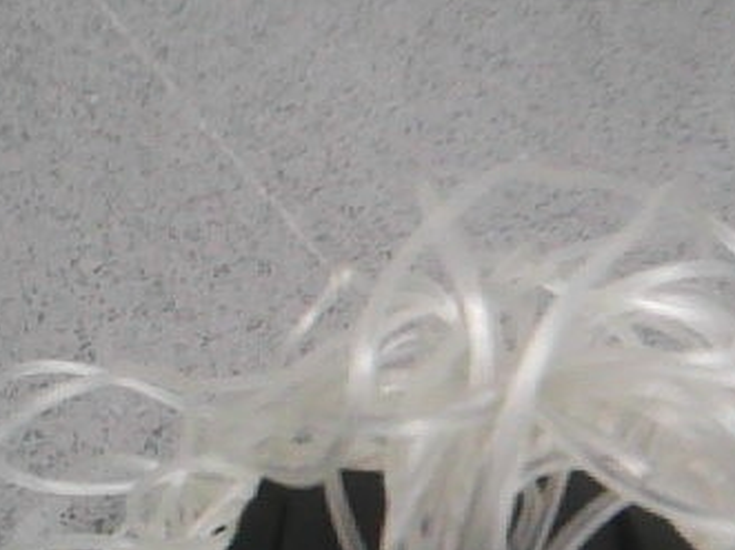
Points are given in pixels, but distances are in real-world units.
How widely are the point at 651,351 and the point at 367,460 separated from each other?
4.1 cm

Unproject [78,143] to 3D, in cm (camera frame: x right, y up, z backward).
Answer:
(-9.4, 4.3, -36.8)

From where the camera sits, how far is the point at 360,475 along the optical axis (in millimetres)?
110

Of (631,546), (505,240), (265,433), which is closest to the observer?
(631,546)

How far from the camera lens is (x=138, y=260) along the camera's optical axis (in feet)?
1.112

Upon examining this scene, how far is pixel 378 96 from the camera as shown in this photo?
1.316 feet

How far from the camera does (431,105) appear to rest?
402 millimetres

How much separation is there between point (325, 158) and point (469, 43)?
91 mm

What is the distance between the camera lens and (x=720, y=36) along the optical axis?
1.478 ft

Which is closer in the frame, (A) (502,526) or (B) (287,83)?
(A) (502,526)

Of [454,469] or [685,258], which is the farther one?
[685,258]

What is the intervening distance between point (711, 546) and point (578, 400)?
2.5 centimetres

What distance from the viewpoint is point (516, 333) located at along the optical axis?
0.444ft

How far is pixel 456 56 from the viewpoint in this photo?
0.422 metres

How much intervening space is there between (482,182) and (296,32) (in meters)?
0.100

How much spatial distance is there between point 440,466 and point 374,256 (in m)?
0.242

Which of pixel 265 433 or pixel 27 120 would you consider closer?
pixel 265 433

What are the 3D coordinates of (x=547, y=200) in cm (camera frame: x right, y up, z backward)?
(6.2, 2.6, -37.4)

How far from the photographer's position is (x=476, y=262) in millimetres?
350

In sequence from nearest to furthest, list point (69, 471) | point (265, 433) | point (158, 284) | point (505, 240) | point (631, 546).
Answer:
point (631, 546)
point (265, 433)
point (69, 471)
point (158, 284)
point (505, 240)

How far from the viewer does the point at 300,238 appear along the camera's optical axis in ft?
1.153

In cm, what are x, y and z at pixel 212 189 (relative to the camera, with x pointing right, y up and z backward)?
(-5.0, 2.8, -36.1)

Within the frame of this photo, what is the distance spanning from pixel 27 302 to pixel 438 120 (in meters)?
0.157
